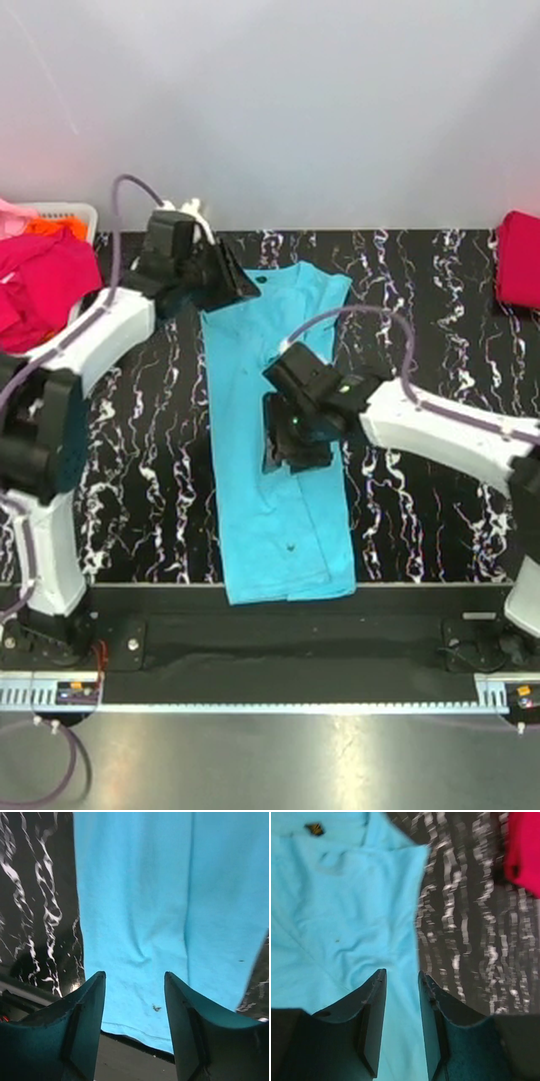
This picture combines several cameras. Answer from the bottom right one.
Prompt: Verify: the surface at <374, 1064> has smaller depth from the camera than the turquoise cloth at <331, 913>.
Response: Yes.

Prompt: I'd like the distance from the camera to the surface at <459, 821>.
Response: 16.4 inches.

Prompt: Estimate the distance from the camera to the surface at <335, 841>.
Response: 10.5 inches.

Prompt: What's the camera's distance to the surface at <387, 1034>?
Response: 12.6 inches.

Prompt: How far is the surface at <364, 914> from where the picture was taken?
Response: 11.8 inches.

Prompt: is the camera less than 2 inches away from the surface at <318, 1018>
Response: No.

